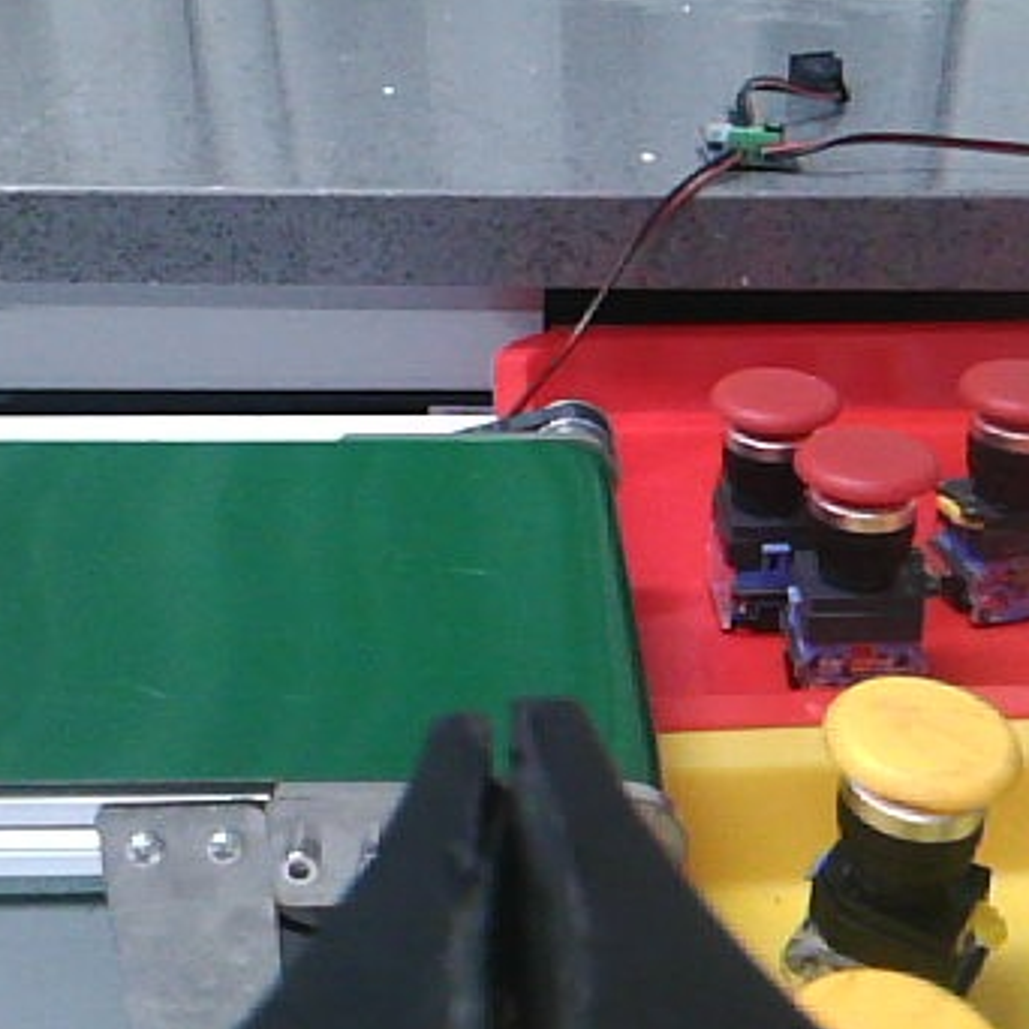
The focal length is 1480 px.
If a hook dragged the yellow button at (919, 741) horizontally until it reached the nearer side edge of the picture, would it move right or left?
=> right
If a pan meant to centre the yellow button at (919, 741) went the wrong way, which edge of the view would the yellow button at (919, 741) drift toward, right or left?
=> right
